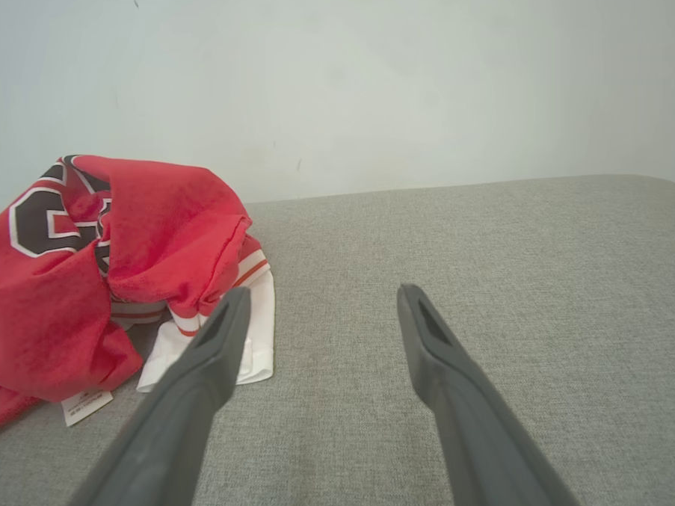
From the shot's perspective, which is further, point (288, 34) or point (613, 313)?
point (288, 34)

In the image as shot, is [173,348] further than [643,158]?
No

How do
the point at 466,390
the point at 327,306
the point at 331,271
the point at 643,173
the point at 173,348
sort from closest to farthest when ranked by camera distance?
the point at 466,390 < the point at 173,348 < the point at 327,306 < the point at 331,271 < the point at 643,173

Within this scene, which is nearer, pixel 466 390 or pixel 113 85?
pixel 466 390

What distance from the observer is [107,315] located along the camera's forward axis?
0.20 metres

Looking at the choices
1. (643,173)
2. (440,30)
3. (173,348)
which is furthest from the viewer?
(643,173)

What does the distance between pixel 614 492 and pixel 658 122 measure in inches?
23.87

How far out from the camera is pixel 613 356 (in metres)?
0.19

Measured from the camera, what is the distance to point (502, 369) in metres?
0.19

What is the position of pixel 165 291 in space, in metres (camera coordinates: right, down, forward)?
(-0.090, 0.020, 0.191)

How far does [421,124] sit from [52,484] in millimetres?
573

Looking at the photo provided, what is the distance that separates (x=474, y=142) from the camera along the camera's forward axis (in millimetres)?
571

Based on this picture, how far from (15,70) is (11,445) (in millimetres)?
649

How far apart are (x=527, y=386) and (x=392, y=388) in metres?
0.07

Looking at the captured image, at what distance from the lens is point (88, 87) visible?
0.58 meters

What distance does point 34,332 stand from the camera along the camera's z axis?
175mm

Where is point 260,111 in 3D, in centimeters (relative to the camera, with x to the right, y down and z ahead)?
(-11.7, -21.5, 58.0)

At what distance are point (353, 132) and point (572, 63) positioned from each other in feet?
1.03

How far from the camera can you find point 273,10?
0.52 meters

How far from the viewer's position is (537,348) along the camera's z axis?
0.655 ft

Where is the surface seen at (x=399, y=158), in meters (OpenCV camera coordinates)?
(0.099, -0.148, 0.592)

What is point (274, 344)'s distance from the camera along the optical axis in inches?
8.83

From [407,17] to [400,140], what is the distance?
157 mm
